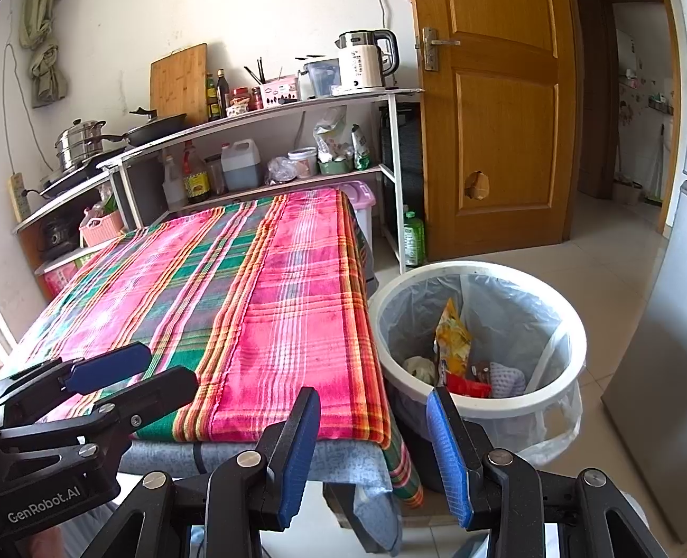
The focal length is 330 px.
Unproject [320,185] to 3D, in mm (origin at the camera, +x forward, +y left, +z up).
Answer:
(1415, 106, 420)

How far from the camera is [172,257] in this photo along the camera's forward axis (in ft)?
1.60

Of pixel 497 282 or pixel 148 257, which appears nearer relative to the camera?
pixel 497 282

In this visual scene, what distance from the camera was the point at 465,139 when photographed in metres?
1.14

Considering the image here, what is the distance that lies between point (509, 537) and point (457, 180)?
1.34 meters

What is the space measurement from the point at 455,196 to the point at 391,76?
2.149 ft

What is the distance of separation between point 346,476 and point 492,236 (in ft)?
4.59

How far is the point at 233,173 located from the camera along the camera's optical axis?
4.343 ft

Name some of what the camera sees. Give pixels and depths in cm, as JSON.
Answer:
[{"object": "trash", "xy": [457, 357], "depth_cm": 41.0}, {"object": "bin", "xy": [578, 351], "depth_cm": 25.5}, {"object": "table", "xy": [247, 298], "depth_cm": 33.3}]

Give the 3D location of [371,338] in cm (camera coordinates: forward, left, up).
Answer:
(26.6, -2.3, -4.9)

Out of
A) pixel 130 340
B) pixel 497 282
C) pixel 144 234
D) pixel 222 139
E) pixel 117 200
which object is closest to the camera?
pixel 130 340

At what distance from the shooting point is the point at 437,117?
108.7 cm

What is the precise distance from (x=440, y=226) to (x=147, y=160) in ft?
4.33

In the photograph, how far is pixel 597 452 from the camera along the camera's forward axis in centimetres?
51.3

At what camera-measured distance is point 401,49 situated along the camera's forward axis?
1235 millimetres

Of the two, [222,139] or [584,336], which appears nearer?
[584,336]

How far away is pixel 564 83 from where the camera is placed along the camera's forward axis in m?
1.01

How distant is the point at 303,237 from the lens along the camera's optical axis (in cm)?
45.7
